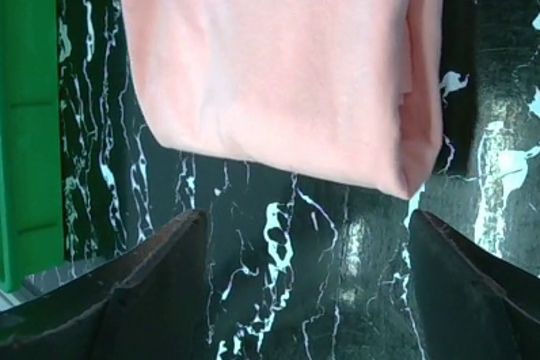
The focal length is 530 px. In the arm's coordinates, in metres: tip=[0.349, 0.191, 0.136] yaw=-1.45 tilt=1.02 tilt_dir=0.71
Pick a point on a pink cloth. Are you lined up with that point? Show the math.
Pink cloth: pixel (284, 11)
Where the gripper would land if it went straight down: (491, 179)
Gap right in the image ~ -0.110 m
Gap up in the image ~ 0.085 m
Image right, in the arm's axes = (cos(yaw), sin(yaw)) = (cos(-1.45), sin(-1.45)) = (0.121, -0.993)
Image up, in the arm's axes = (-sin(yaw), cos(yaw)) = (0.993, 0.121)
Move = gap right * image right + gap up * image up = -0.110 * (0.121, -0.993) + 0.085 * (0.993, 0.121) = (0.071, 0.120) m
Goal = tip + move = (0.349, 0.191) + (0.071, 0.120) = (0.420, 0.311) m
Distance to move = sqrt(0.071**2 + 0.120**2) = 0.139 m
Lined up (within 0.02 m)? 0.139 >= 0.02, so no
